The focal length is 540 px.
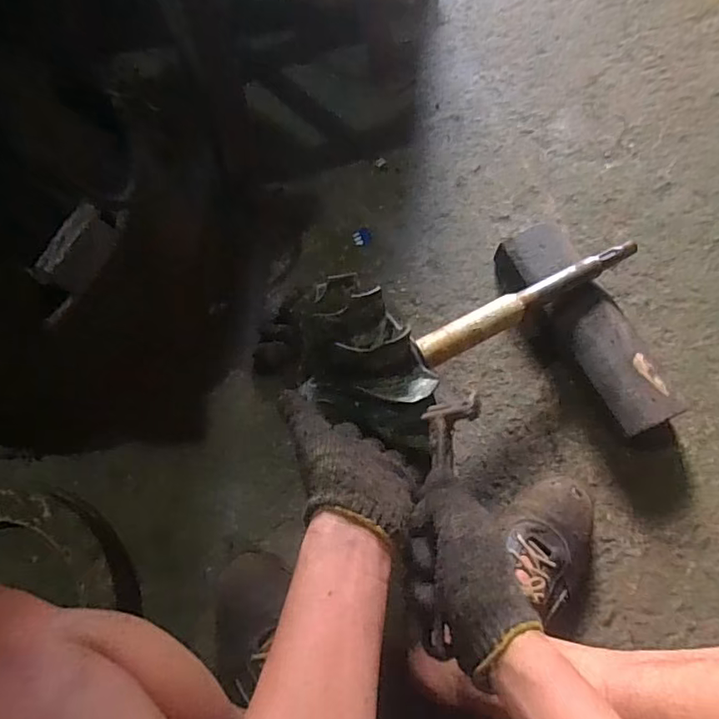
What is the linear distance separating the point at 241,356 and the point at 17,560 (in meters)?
0.377

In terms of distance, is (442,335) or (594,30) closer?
(442,335)

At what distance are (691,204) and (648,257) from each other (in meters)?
0.113

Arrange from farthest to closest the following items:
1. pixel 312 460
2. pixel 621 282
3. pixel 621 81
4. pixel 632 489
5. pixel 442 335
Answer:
pixel 621 81 > pixel 621 282 > pixel 632 489 > pixel 442 335 > pixel 312 460

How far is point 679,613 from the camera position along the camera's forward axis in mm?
629

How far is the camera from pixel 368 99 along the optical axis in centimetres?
88.1

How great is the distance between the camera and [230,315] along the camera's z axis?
75.5 centimetres

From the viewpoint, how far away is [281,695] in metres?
0.320

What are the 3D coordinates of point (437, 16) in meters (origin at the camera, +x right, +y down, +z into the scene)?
(0.134, -0.590, 0.926)

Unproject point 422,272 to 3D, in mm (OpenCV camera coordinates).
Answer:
(91, -127, 782)

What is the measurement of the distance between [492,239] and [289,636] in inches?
24.15

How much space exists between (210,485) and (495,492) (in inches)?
14.45

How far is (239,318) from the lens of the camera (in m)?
0.752

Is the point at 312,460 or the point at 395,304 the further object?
the point at 395,304

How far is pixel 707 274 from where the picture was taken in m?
0.756

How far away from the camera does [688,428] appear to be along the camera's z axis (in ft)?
2.268

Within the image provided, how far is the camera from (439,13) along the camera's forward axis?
92.7 centimetres

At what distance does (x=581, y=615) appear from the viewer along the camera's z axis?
623 mm

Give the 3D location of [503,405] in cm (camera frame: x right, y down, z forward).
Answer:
(19.1, 6.2, 71.7)

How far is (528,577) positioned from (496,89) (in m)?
0.729

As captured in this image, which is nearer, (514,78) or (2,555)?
(2,555)

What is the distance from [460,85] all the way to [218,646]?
2.904ft

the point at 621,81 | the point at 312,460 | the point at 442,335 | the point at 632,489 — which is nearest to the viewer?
the point at 312,460
